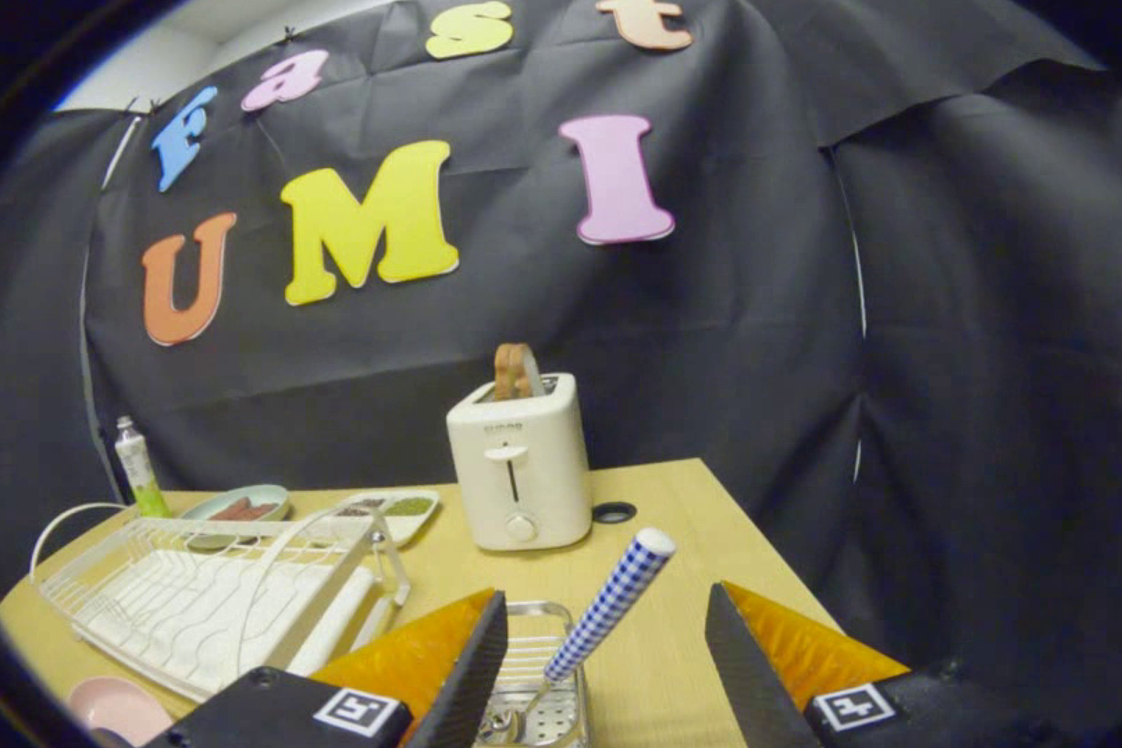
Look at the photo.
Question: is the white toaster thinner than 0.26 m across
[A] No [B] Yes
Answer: [B]

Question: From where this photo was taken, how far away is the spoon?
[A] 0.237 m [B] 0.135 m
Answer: [B]

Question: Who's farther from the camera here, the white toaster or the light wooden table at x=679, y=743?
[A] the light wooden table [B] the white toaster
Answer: [B]

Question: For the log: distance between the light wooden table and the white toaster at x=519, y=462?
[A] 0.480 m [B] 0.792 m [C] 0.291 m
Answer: [C]

